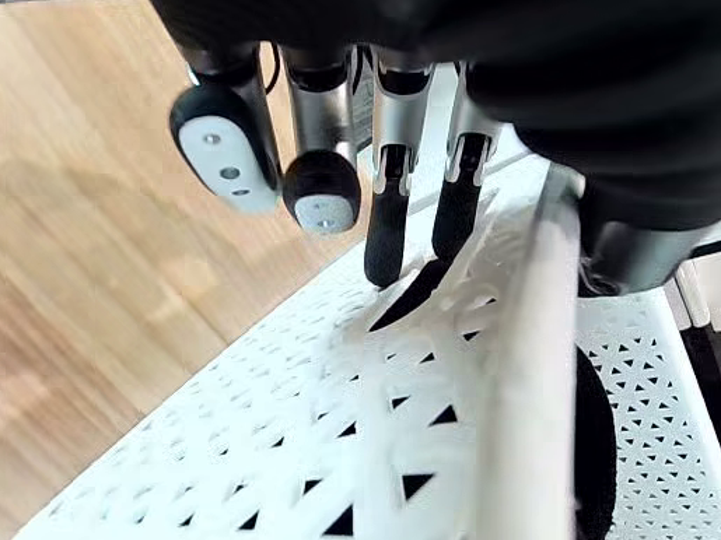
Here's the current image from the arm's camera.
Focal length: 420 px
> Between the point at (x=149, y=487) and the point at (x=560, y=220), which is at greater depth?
point at (x=149, y=487)
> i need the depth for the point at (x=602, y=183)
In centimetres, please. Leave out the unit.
6.0
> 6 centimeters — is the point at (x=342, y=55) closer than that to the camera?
no
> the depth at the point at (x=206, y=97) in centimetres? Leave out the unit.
7.8
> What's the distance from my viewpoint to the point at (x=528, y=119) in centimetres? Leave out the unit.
5.5
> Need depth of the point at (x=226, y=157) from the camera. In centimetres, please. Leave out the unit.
8.6
